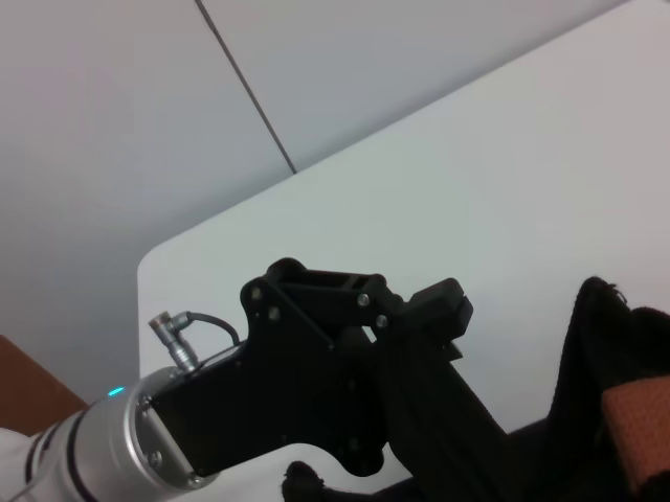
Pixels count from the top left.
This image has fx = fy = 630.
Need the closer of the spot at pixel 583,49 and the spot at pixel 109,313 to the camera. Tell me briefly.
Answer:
The spot at pixel 583,49 is closest.
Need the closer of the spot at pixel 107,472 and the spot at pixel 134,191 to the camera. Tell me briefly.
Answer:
The spot at pixel 107,472 is closest.
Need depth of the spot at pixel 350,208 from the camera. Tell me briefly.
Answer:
About 55.8 centimeters from the camera.
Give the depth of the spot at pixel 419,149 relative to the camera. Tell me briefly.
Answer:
Roughly 58.1 centimeters.
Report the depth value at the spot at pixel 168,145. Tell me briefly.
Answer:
59.0 centimeters or so.
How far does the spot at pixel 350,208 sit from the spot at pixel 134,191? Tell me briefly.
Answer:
Estimated: 21.3 centimeters.
